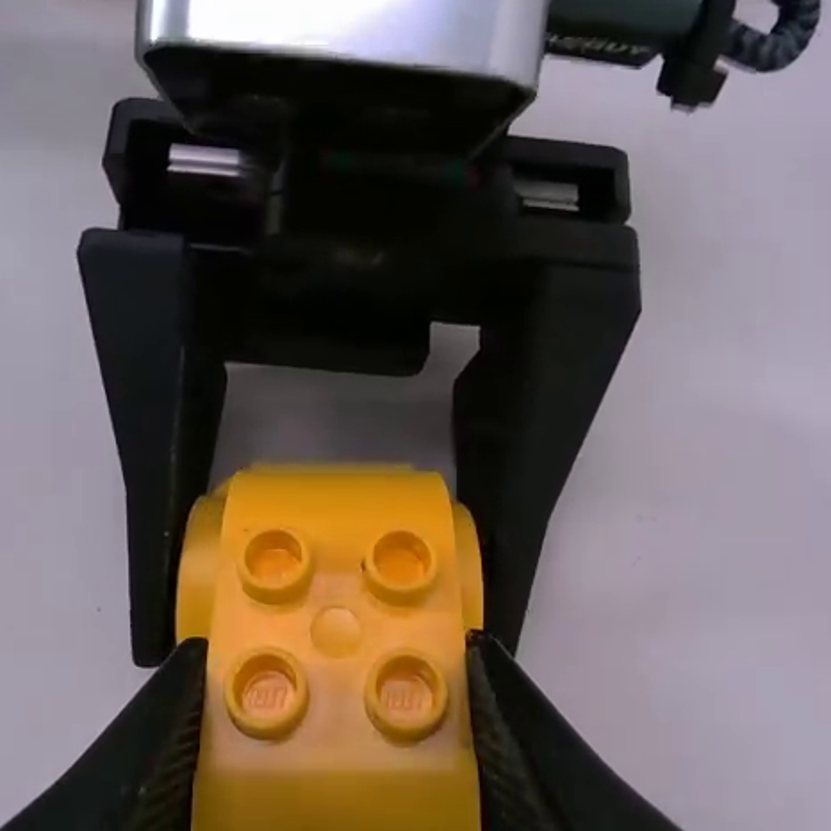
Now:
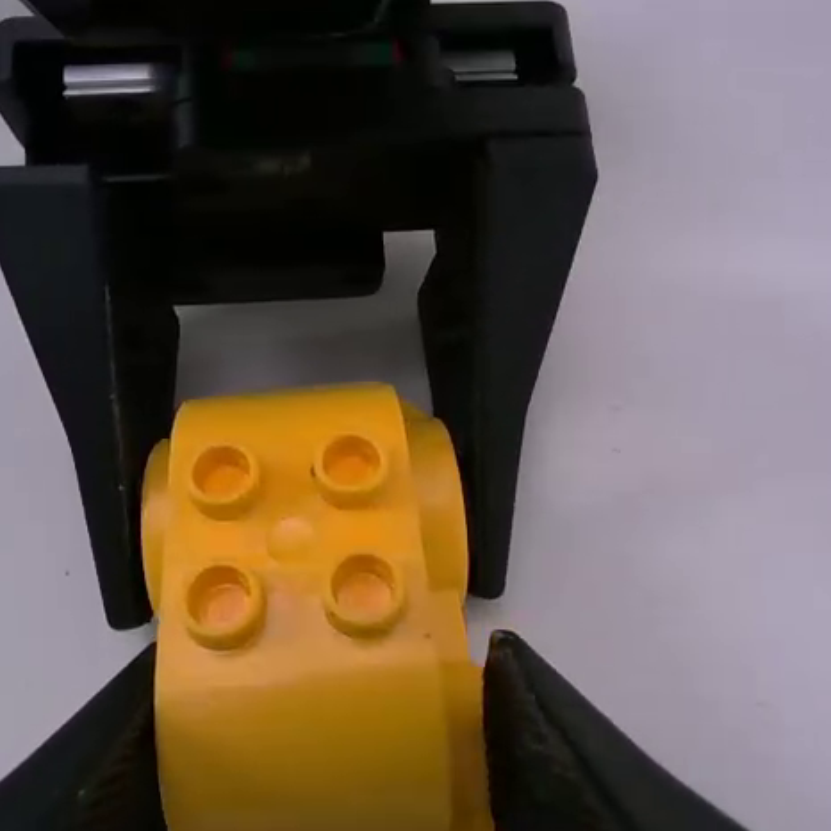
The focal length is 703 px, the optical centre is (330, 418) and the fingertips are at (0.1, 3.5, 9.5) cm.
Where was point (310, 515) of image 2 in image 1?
[357, 608]
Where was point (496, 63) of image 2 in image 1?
[560, 194]
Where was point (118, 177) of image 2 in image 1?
[202, 245]
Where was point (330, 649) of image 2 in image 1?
[370, 749]
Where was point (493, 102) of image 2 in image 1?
[555, 232]
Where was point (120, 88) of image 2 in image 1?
[218, 169]
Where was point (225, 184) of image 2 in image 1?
[301, 265]
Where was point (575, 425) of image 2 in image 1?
[592, 525]
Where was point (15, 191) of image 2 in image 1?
[115, 253]
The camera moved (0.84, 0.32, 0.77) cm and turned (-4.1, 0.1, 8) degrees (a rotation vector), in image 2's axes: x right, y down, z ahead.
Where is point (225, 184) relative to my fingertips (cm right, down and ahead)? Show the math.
Same point in image 1: (301, 265)
Lens distortion: small
Without the rotation = (301, 265) rotated by (4.1, -0.1, -8) degrees = (274, 217)
Parallax in x = 274 - 225 = 49 px
Pixels from centre = 274 - 330 = -56 px
Depth = (focal length * move right - pixels from centre * move ahead) / parallax = (703 * 0.84 - (-56) * 0.77) / 49 = (590.52 - (-43.12)) / 49 = 633.64 / 49 = 12.9 cm
Right of the camera = (x - centre x) * depth / focal length = (225 - 330) * 12.9 / 703 = -1.9 cm
Down from the camera = (y - centre y) * depth / focal length = (184 - 418) * 12.9 / 703 = -4.3 cm
Offset = (right, down, depth) - fingertips = (-1.9, -4.3, 12.9) - (0.1, 3.5, 9.5) = (-2.0, -7.8, 3.4) cm
Would the fingertips close on that exact spot? no
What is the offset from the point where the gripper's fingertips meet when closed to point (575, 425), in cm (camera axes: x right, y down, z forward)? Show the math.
Same point in image 1: (592, 525)
Lens distortion: small
Without the rotation = (592, 525) rotated by (4.1, -0.1, -8) degrees = (598, 437)
Parallax in x = 598 - 575 = 23 px
Pixels from centre = 598 - 330 = 268 px
Depth = (focal length * move right - pixels from centre * move ahead) / parallax = (703 * 0.84 - 268 * 0.77) / 23 = (590.52 - 206.36) / 23 = 384.16 / 23 = 16.7 cm
Right of the camera = (x - centre x) * depth / focal length = (575 - 330) * 16.7 / 703 = 5.8 cm
Down from the camera = (y - centre y) * depth / focal length = (425 - 418) * 16.7 / 703 = 0.2 cm
Offset = (right, down, depth) - fingertips = (5.8, 0.2, 16.7) - (0.1, 3.5, 9.5) = (5.7, -3.3, 7.2) cm
Would the fingertips close on that exact spot? no
